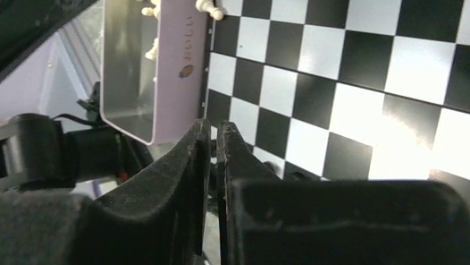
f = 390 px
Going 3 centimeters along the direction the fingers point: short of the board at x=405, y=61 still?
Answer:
yes
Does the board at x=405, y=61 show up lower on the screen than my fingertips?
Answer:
no
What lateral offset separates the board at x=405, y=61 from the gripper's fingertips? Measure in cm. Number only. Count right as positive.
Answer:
10.1
